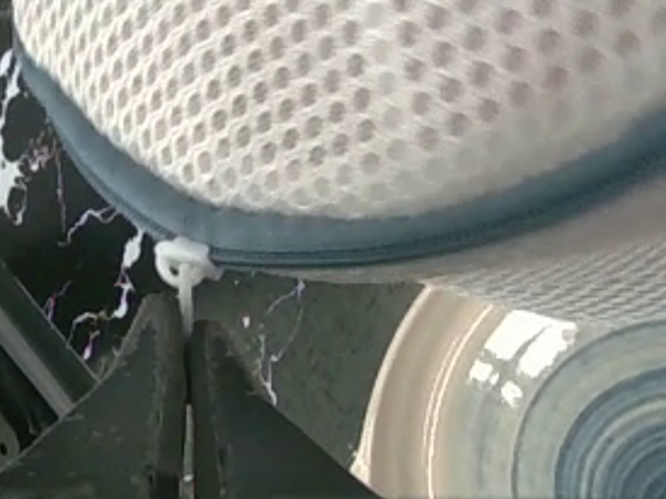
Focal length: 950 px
In this photo, of the spot at (609, 23) and the spot at (425, 480), the one closer to the camera is the spot at (609, 23).
The Euclidean distance from the spot at (187, 185) to the spot at (652, 417) measures 18 centimeters.
The camera sees the spot at (47, 127) at a depth of 41 centimeters.
The estimated depth of the spot at (652, 417) from the camera is 26 centimeters.
